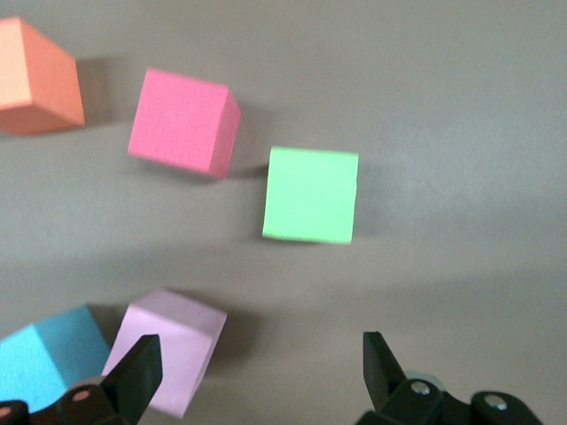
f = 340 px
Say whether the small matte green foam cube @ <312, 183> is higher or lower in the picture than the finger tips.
higher

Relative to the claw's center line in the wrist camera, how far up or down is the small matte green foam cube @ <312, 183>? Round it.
7 centimetres up

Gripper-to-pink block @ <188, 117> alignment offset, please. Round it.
6 centimetres to the left, 12 centimetres up

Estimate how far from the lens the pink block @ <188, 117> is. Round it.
24 centimetres

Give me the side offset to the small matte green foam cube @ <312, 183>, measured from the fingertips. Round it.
3 centimetres to the right

